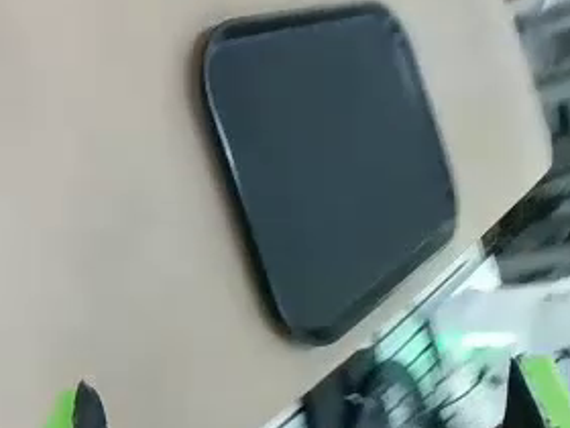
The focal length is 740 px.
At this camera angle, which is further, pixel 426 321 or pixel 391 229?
pixel 426 321

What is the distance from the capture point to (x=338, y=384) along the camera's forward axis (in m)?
0.83

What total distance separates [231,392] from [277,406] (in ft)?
0.17

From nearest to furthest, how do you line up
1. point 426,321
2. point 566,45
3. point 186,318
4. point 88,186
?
point 88,186
point 186,318
point 426,321
point 566,45

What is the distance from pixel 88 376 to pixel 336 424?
0.45m

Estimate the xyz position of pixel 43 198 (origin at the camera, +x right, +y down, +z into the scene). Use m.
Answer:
(-0.142, -0.008, 0.418)

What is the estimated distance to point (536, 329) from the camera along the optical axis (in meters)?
1.02

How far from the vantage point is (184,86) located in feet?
1.72

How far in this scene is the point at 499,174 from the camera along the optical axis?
37.31 inches

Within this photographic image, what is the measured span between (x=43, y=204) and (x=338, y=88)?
1.104 ft

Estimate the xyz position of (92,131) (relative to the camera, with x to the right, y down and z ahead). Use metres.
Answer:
(-0.122, -0.052, 0.454)

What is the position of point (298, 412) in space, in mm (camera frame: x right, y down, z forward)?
(15, 215, 780)

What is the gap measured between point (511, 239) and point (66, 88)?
8.551 feet

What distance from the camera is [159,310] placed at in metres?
0.47

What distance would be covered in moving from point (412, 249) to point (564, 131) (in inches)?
89.39

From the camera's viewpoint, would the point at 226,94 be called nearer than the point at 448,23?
Yes

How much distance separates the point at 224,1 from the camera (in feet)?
1.88

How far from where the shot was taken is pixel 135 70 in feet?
1.61

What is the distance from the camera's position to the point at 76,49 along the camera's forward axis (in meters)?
0.45

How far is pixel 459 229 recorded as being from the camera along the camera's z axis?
0.82m

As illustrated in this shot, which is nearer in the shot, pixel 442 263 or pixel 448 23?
pixel 442 263

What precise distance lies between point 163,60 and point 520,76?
73.8 cm

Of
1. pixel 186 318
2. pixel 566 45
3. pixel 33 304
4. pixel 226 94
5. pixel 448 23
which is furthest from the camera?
pixel 566 45
